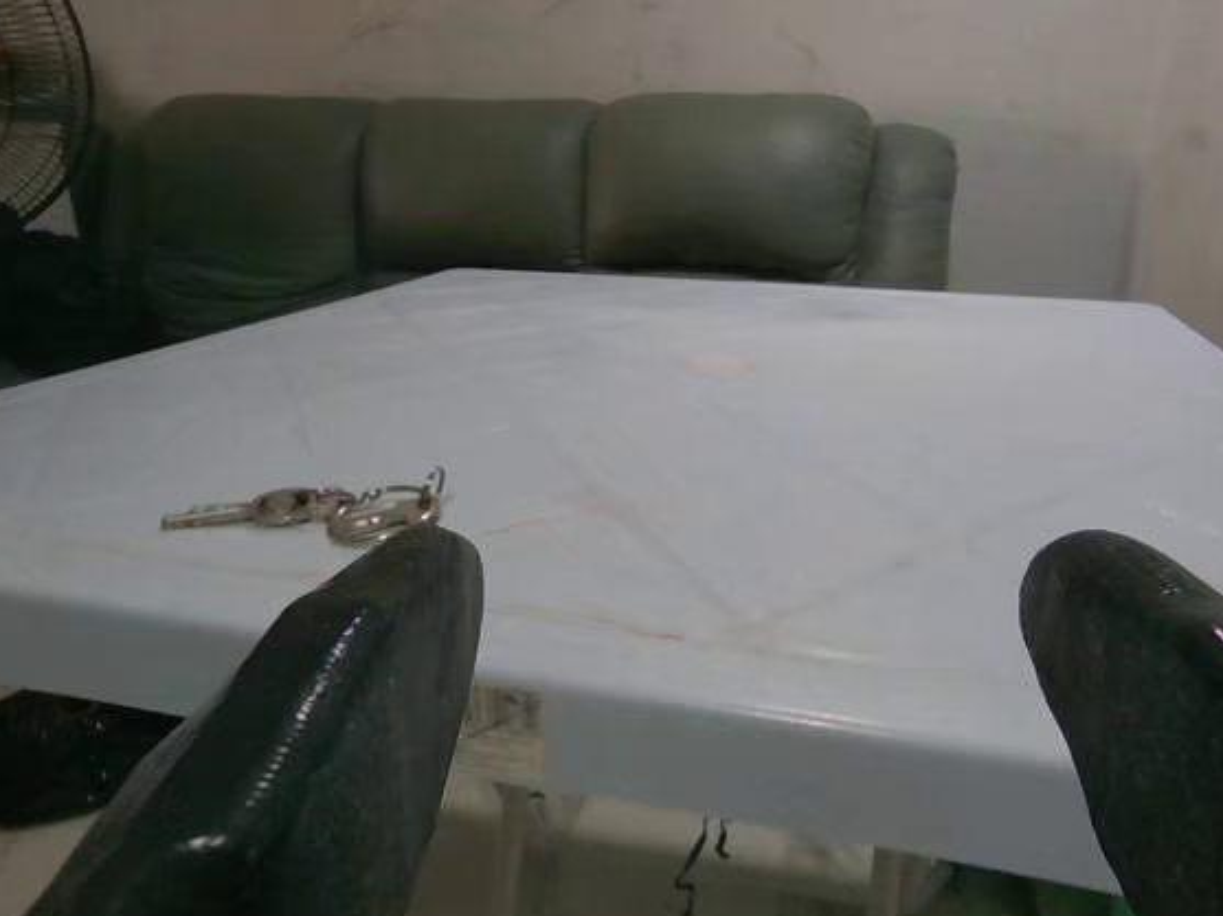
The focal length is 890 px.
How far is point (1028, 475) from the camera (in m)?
0.423
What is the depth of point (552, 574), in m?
0.312
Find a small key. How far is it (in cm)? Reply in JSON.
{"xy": [286, 506], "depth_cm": 34.8}
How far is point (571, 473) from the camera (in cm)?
40.5
